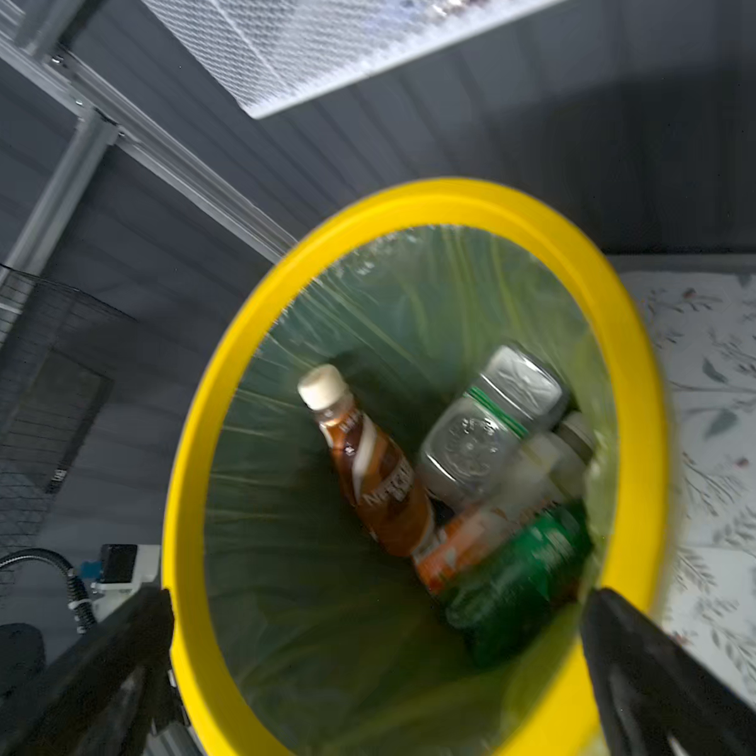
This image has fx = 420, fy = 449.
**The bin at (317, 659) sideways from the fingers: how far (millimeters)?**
32 millimeters left

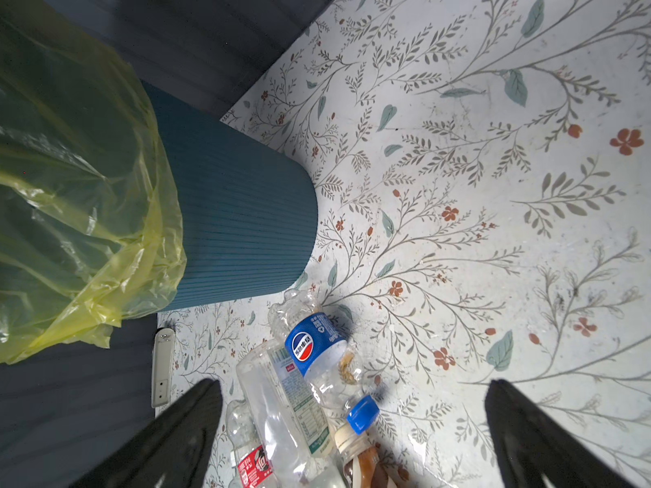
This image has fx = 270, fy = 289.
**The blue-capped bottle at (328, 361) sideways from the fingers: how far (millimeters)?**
24 millimeters left

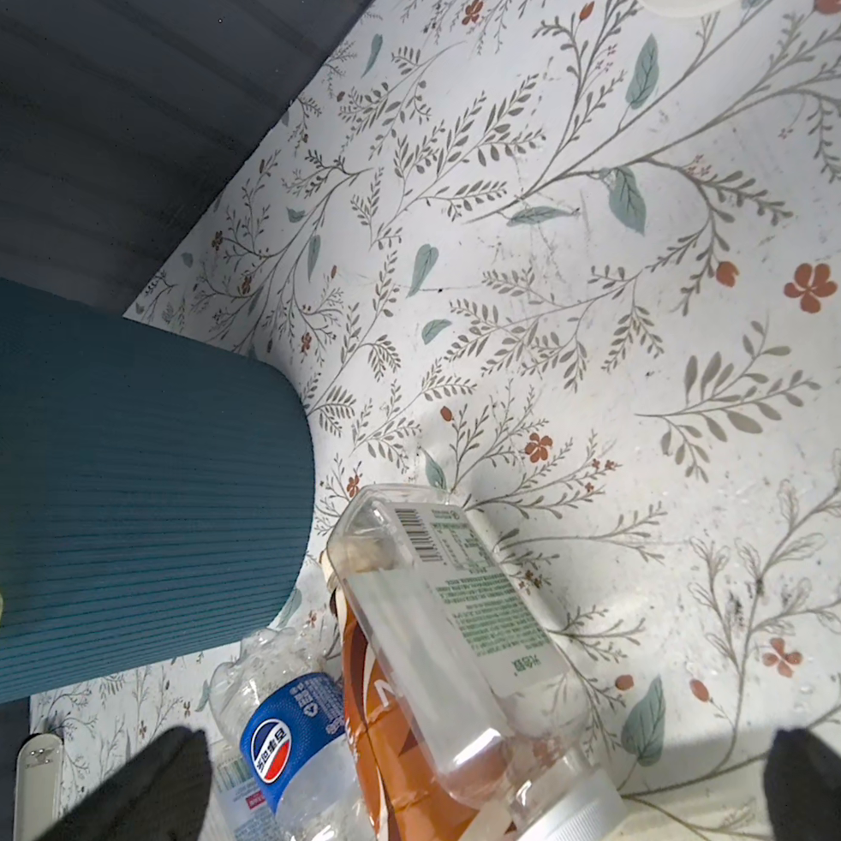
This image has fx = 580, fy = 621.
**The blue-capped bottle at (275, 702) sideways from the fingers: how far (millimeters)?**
109 millimeters left

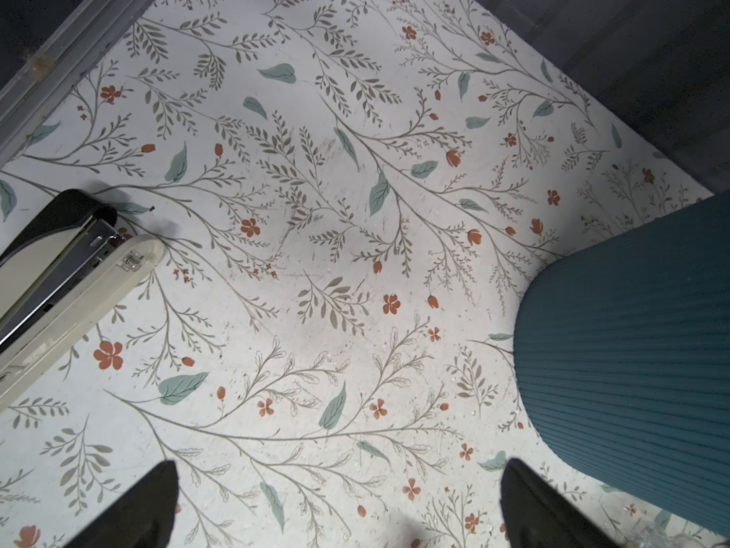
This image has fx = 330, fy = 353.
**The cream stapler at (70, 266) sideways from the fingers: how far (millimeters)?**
162 millimeters left

